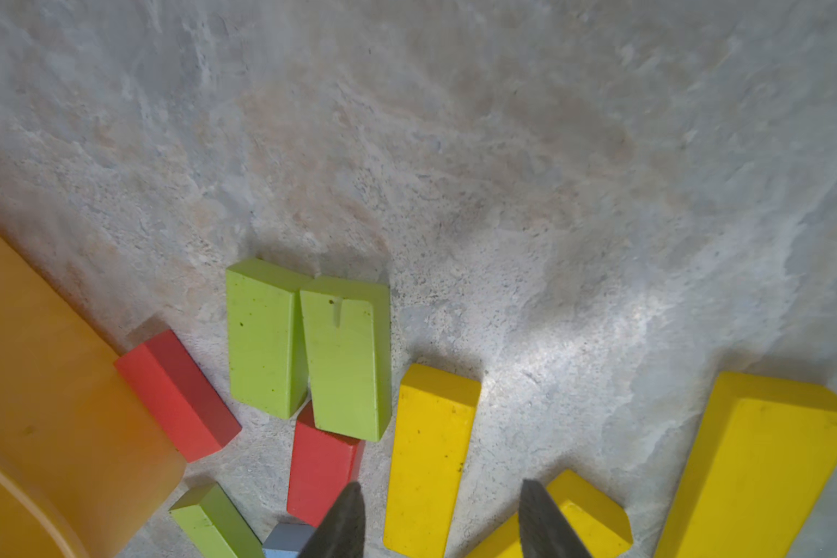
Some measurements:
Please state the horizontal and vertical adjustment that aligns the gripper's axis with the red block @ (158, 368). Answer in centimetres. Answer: It's 13.6 centimetres to the left and 2.3 centimetres down.
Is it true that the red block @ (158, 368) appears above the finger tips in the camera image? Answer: Yes.
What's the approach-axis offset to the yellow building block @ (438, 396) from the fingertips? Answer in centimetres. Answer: 4.1 centimetres along the approach axis.
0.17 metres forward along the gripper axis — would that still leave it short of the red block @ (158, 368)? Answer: No.
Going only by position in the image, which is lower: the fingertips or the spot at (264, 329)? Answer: In the image, the fingertips appear lower than the spot at (264, 329).
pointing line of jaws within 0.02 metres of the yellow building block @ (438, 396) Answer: Yes.
